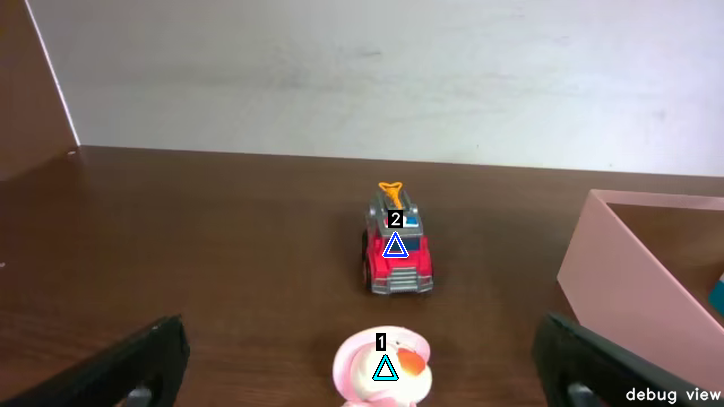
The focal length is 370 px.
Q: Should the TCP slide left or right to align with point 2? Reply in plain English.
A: Measured against the claw, point 2 lies right.
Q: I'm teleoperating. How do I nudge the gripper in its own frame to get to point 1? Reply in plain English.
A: The fingertips will meet point 1 after a gripper-frame move of 14 mm right, 119 mm down and 89 mm forward.
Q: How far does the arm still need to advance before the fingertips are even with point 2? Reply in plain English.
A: Projected onto the approach axis, the distance from the fingertips to point 2 comes to 211 mm.
